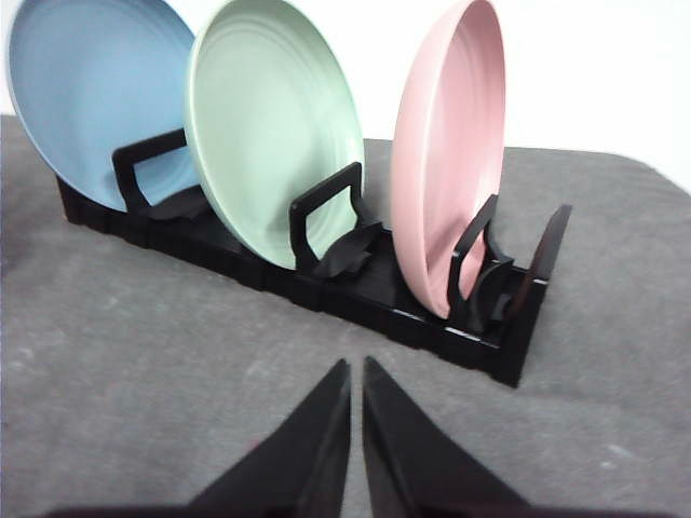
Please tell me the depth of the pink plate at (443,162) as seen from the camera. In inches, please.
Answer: 13.9
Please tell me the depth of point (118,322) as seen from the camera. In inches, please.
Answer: 13.0
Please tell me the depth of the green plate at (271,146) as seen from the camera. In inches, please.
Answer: 15.2
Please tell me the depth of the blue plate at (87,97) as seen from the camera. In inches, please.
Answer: 16.0
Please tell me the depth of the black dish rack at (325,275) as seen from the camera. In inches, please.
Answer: 14.0
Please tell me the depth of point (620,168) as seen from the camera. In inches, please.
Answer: 26.8
